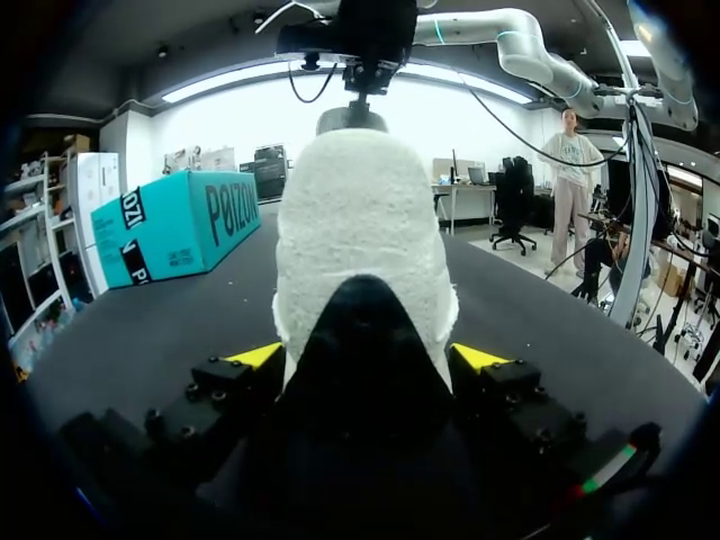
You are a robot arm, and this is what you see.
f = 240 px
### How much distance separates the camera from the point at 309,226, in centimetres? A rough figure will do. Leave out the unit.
8

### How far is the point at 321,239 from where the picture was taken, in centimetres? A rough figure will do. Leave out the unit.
8

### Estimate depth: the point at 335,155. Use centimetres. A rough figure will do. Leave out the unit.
8

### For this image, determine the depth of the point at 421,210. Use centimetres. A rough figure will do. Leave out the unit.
8

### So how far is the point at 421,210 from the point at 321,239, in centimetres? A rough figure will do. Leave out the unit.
4

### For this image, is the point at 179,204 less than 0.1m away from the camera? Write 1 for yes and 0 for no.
0

